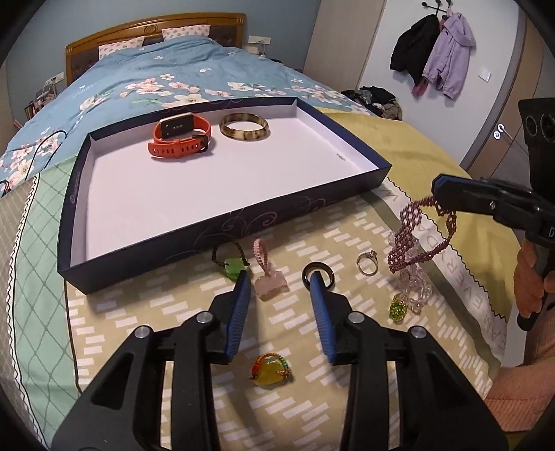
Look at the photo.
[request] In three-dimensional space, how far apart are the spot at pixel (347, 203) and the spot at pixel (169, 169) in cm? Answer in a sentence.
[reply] Measured in 3D, the distance from the spot at pixel (347, 203) to the spot at pixel (169, 169) is 17.3 cm.
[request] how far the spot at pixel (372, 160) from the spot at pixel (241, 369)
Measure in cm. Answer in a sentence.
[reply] The 3D distance between the spot at pixel (372, 160) and the spot at pixel (241, 369) comes to 23.8 cm.
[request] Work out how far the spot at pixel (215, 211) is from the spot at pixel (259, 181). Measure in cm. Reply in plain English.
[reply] Straight-line distance, the spot at pixel (215, 211) to the spot at pixel (259, 181): 5.3 cm.
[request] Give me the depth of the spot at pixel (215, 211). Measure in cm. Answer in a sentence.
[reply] Along the camera's viewing axis, the spot at pixel (215, 211) is 16.0 cm out.
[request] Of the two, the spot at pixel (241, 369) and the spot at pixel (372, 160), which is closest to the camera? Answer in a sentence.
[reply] In this photo, of the spot at pixel (241, 369) and the spot at pixel (372, 160), the one closer to the camera is the spot at pixel (241, 369).
